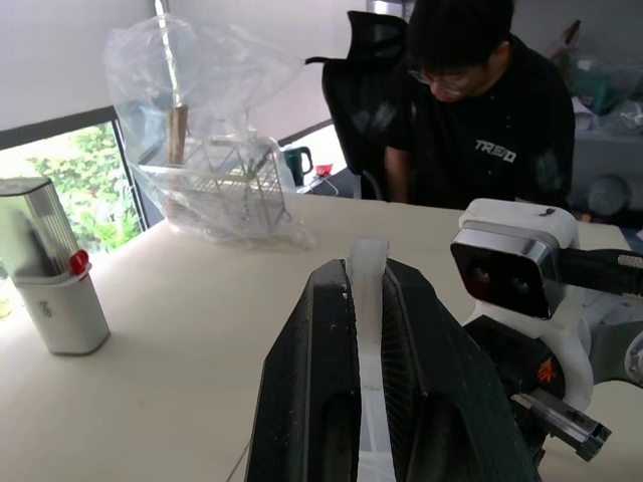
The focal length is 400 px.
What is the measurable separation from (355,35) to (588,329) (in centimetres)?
105.8

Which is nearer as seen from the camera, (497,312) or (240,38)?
(497,312)

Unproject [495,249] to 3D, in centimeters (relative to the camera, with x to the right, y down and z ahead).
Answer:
(7.2, 0.3, 16.4)

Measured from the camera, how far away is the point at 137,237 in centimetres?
65.8

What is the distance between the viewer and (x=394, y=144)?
101.2 cm

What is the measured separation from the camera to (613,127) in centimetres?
133.0

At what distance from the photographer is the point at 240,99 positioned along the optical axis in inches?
20.45

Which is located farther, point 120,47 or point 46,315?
point 120,47

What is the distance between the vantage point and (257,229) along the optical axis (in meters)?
0.587

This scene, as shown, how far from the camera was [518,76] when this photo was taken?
827mm

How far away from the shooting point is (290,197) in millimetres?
637

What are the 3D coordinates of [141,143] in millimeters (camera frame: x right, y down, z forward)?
(-252, -139, 548)

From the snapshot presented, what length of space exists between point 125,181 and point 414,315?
1.152 m

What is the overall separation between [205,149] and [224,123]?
4.5cm

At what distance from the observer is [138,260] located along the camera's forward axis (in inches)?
23.32

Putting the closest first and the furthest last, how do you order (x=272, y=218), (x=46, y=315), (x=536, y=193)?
(x=46, y=315)
(x=272, y=218)
(x=536, y=193)

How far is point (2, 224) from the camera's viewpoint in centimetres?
36.1

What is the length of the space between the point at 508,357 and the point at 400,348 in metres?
0.126

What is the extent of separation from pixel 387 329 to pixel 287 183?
565 millimetres

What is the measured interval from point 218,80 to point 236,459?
1.433ft

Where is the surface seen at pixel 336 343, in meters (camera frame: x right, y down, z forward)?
(0.002, 0.016, 0.063)

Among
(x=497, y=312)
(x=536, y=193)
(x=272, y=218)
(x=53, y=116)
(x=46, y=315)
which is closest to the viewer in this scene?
(x=497, y=312)

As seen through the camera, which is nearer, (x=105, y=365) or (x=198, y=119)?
(x=105, y=365)
